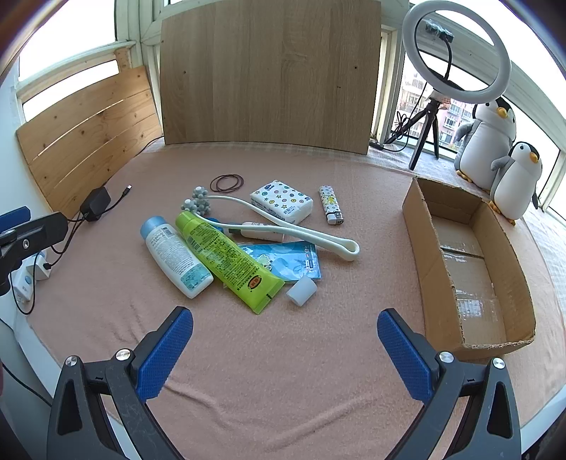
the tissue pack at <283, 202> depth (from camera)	289 mm
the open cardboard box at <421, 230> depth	245 mm
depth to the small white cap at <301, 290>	222 mm
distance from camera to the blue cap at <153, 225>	261 mm
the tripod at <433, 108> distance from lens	358 mm
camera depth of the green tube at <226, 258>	240 mm
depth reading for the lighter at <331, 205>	314 mm
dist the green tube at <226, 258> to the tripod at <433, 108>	562 mm
